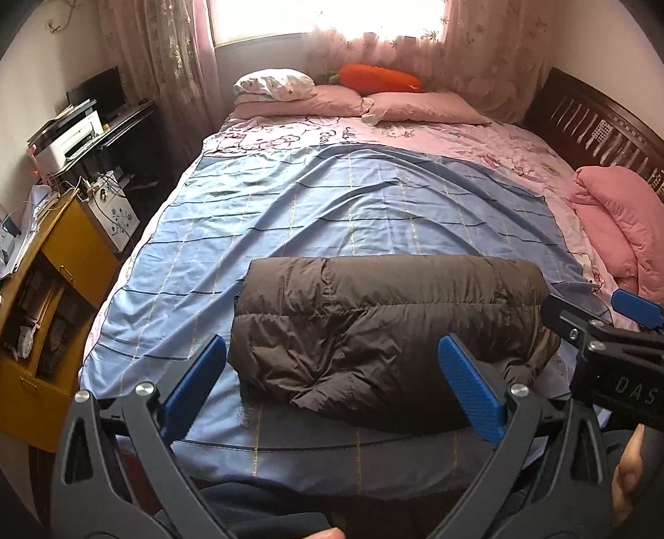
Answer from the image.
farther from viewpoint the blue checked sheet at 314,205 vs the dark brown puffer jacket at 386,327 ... the blue checked sheet
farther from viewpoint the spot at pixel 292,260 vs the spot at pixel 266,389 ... the spot at pixel 292,260
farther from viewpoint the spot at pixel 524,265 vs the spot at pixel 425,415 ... the spot at pixel 524,265
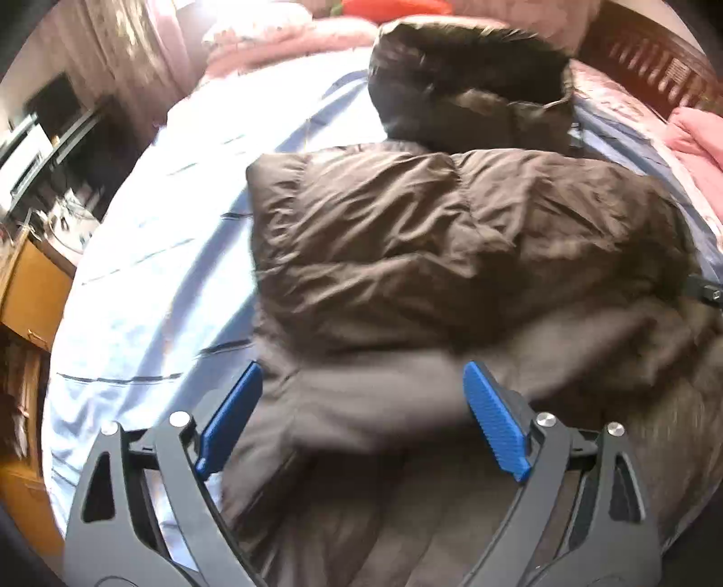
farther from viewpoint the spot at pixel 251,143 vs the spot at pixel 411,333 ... the spot at pixel 251,143
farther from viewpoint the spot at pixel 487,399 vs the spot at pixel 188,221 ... the spot at pixel 188,221
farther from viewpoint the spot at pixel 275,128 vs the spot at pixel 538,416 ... the spot at pixel 275,128
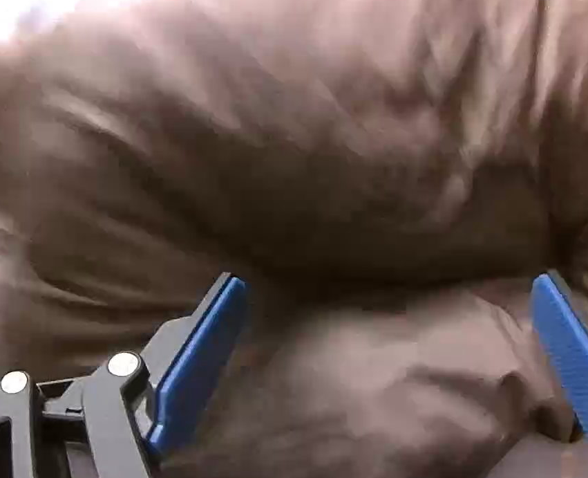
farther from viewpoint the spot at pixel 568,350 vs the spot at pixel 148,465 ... the spot at pixel 568,350
